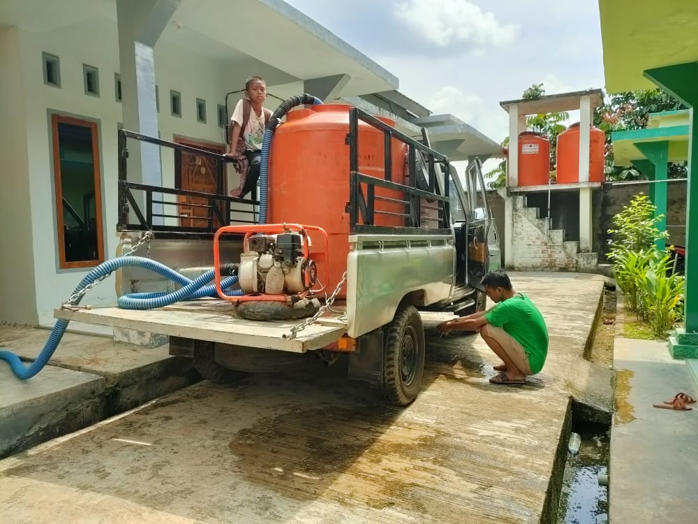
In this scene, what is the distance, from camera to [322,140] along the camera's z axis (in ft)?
12.1

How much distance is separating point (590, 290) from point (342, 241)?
7.17 meters

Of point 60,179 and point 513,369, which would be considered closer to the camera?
point 513,369

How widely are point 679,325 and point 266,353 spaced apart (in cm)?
525

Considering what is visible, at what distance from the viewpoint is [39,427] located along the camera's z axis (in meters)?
3.23

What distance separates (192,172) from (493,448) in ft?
19.6

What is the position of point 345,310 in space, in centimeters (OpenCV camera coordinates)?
(-3, 32, 334)

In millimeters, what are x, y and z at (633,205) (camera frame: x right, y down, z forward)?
(4866, -973, 8750)

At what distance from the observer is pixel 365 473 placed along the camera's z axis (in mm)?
2648

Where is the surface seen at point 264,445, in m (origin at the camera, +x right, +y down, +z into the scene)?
(-0.49, 1.07, 2.99)

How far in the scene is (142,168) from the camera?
14.9 feet

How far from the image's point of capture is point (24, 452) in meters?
3.00

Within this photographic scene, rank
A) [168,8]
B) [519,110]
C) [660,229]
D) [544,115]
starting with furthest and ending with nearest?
[544,115]
[519,110]
[660,229]
[168,8]

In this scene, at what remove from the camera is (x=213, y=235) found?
4.39 m

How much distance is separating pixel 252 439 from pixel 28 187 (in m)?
4.18

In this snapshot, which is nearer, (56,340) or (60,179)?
(56,340)

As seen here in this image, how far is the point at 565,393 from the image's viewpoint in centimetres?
391

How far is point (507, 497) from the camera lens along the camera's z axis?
7.93 feet

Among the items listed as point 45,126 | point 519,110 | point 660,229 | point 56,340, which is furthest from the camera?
point 519,110

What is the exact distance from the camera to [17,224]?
221 inches

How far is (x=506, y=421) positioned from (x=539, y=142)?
37.4ft

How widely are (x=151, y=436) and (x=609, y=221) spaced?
12.9 meters
